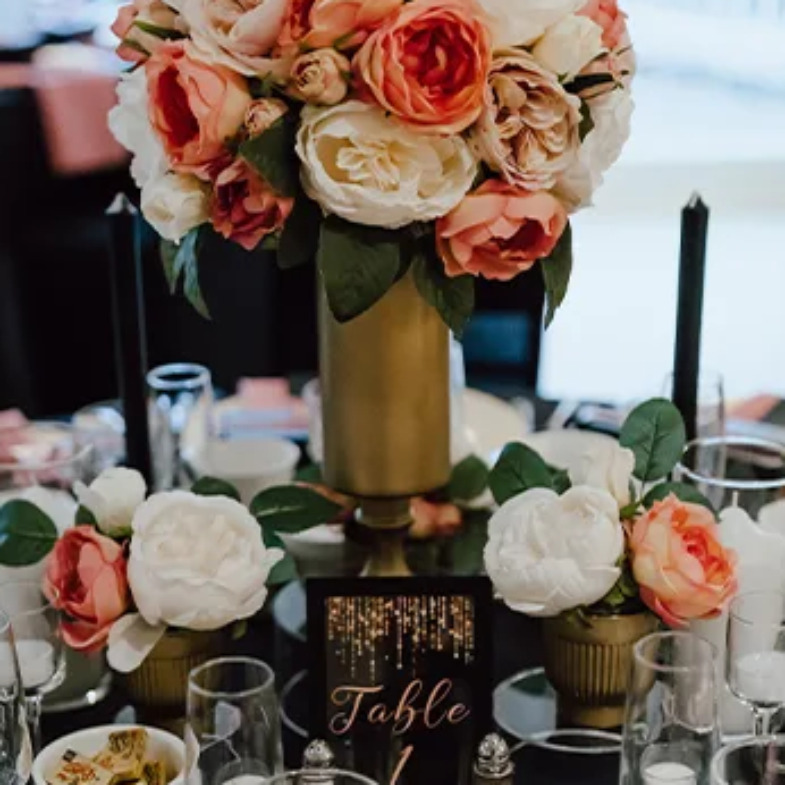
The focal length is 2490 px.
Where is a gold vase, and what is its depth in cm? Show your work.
Location: (386, 409)
Endpoints: (386, 570), (393, 284)
Apparent size = sqrt((393 - 386)^2 + (570 - 284)^2) = 286 px
Real size: about 19.3 cm
Distance from the camera = focal length * real size / apparent size = 2490 * 19.3 / 286 = 168.0 cm
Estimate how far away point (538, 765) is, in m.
1.685
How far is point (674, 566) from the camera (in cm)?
159.7
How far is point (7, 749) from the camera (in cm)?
156.5
